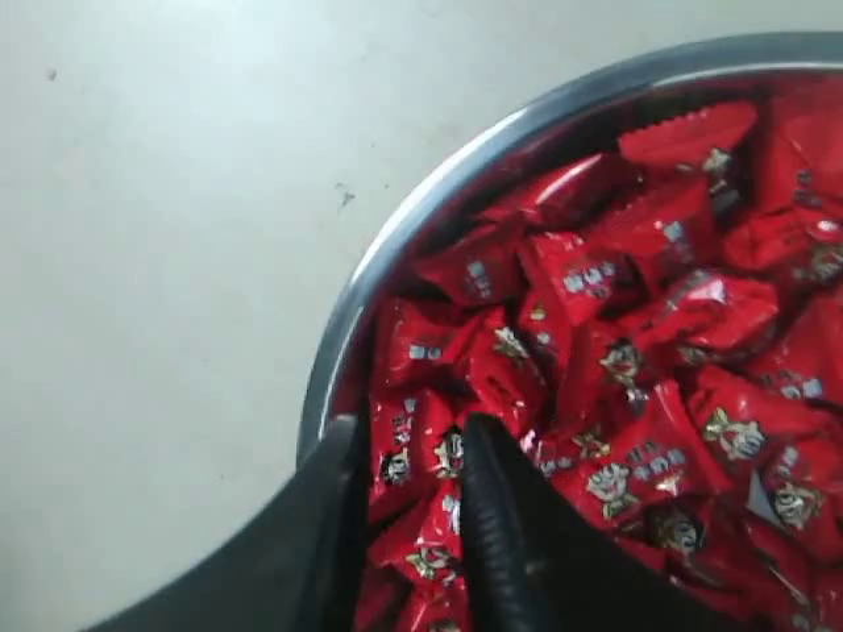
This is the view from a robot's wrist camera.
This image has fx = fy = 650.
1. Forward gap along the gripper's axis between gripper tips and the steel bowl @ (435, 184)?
2.6in
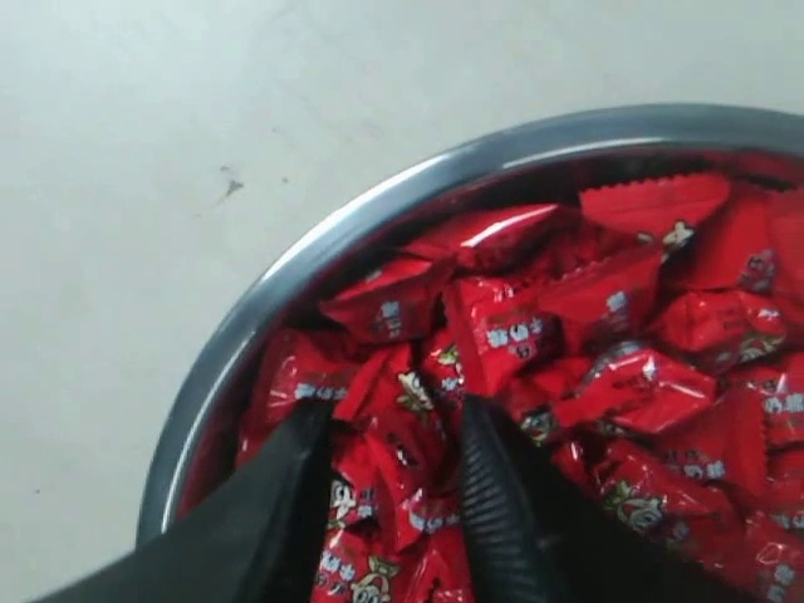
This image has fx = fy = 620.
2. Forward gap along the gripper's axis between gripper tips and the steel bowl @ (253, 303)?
0.9in
